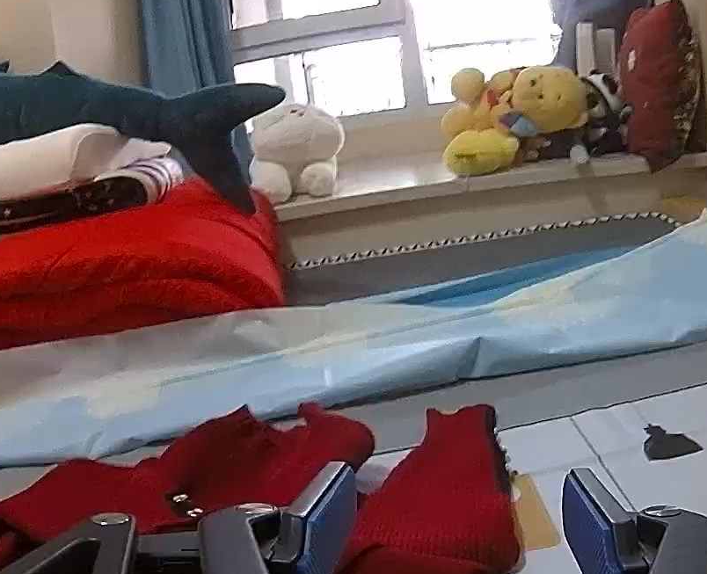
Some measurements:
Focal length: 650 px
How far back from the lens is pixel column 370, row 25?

218 cm.

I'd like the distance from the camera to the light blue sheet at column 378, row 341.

89 cm.

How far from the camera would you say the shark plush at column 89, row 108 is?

108 cm.

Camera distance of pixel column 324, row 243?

144 cm.

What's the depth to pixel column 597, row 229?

132 cm.

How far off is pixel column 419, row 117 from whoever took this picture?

213 cm.

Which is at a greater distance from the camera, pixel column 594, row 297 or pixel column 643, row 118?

Pixel column 643, row 118.

